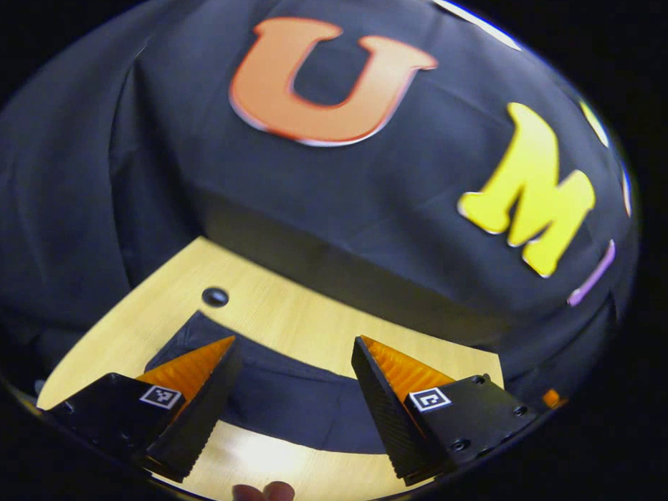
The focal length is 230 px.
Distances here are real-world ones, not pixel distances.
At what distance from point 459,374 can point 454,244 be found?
0.442 m

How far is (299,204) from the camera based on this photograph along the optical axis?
16.16 inches

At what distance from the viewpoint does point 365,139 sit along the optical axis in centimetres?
34.0

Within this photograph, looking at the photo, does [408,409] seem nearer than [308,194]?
Yes

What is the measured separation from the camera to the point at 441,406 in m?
0.062

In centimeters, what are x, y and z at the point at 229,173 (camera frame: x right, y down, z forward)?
(-19.5, -17.1, 38.4)

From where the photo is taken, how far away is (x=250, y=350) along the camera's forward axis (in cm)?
34.9

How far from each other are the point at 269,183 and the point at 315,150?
0.109 metres

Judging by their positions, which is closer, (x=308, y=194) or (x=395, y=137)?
(x=395, y=137)

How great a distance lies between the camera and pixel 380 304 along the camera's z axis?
21.25 inches

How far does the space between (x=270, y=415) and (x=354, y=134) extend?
541 millimetres

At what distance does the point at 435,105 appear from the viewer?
0.292m

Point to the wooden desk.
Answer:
(291, 312)

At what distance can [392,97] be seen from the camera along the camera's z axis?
29.4cm

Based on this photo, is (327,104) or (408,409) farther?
(327,104)

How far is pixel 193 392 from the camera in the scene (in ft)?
0.226

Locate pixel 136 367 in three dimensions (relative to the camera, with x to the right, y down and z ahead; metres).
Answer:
(-0.316, 0.224, 0.223)

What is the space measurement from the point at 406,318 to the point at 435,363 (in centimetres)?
18.0
